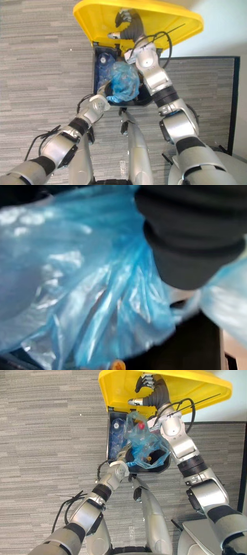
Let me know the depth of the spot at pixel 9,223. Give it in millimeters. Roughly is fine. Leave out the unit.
85
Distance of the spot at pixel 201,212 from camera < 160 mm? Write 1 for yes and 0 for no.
1
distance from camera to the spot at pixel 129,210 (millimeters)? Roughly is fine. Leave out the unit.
85
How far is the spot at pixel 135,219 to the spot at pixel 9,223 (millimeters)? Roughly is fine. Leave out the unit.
66
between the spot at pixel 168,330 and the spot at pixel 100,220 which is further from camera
spot at pixel 168,330
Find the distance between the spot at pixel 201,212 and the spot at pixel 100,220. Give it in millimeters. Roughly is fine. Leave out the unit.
49
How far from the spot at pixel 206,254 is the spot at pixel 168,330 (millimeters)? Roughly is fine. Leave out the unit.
65
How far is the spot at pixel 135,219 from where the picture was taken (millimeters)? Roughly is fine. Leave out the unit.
88
